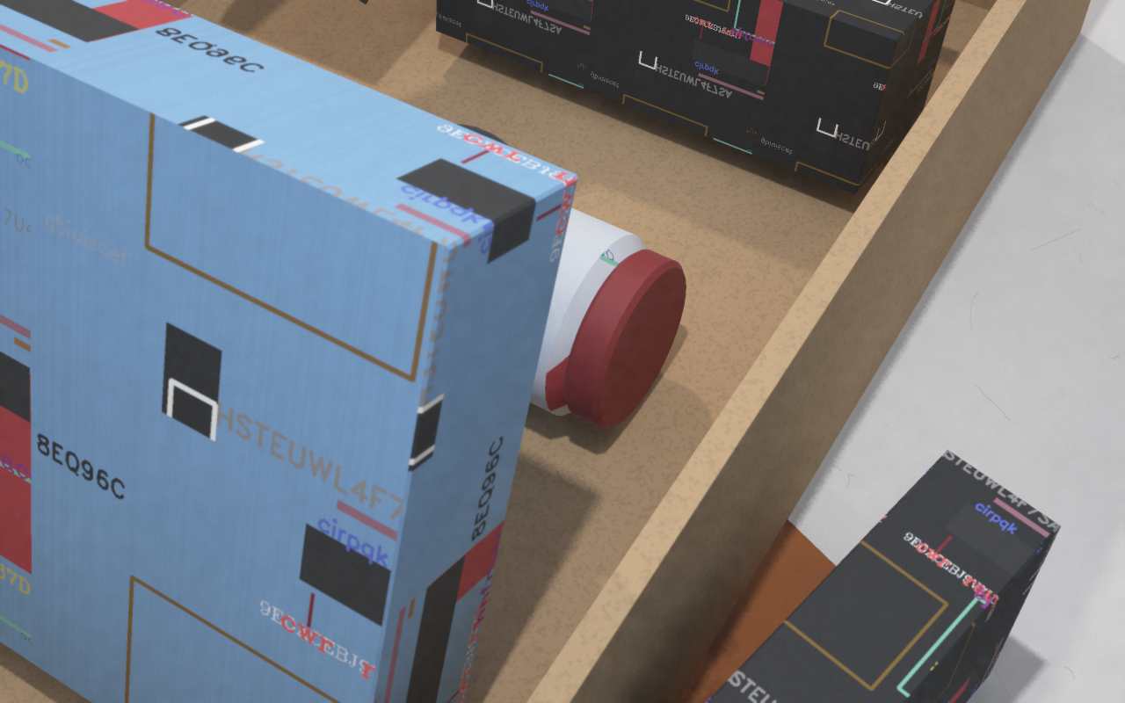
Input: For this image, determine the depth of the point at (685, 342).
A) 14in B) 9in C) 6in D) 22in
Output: D)
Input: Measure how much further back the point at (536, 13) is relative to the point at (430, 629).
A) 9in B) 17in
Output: A)
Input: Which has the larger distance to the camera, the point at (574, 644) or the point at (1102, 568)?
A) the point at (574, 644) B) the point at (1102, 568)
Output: B)
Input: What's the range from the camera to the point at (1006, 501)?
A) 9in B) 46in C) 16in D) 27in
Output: C)
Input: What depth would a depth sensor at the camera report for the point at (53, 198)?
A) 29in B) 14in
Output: B)
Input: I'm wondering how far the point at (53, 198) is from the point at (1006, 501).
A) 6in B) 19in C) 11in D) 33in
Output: C)
